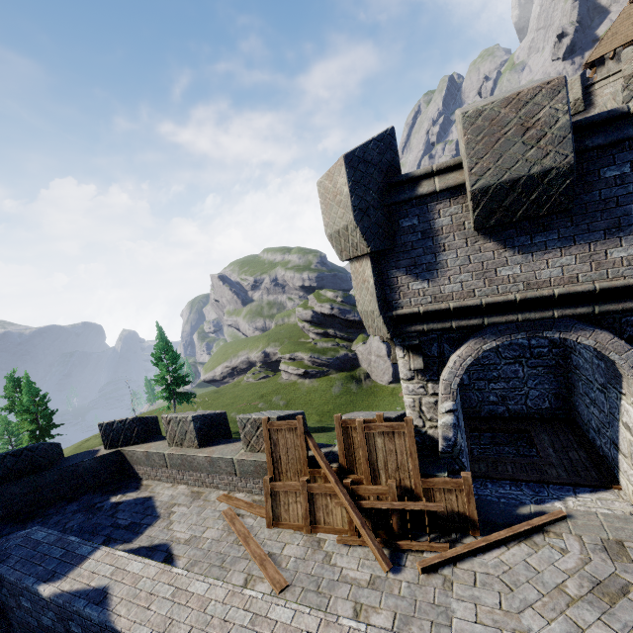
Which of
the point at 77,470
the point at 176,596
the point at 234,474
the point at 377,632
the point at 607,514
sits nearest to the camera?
the point at 377,632

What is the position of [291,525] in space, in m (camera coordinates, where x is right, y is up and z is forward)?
(-0.56, -4.66, 7.05)

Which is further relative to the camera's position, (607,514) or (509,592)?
(607,514)

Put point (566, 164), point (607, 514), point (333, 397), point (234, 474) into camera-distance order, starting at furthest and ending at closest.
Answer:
point (333, 397) > point (234, 474) > point (607, 514) > point (566, 164)

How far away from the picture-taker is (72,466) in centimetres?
1015

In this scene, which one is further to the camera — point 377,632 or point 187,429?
point 187,429

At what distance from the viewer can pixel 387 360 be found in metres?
55.6

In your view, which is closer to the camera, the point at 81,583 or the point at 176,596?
the point at 176,596

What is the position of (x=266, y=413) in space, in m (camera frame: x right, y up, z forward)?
(-1.39, -2.72, 8.84)

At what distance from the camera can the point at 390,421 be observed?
690 centimetres

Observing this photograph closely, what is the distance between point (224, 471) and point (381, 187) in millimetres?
8231

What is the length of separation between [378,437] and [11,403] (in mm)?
54815

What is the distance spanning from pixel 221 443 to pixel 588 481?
917 cm

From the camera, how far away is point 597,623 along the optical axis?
433 centimetres

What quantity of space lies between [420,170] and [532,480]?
7.12 metres

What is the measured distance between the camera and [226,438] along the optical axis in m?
10.5

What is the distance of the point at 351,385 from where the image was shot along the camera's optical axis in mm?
55406

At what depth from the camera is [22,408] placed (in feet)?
128

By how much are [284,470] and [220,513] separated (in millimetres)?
2141

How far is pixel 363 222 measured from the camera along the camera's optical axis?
231 inches

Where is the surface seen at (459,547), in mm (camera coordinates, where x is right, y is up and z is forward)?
(2572, -4156, 5695)

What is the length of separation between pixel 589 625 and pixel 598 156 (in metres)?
6.64

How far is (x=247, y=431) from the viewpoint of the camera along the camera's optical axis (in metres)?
8.61
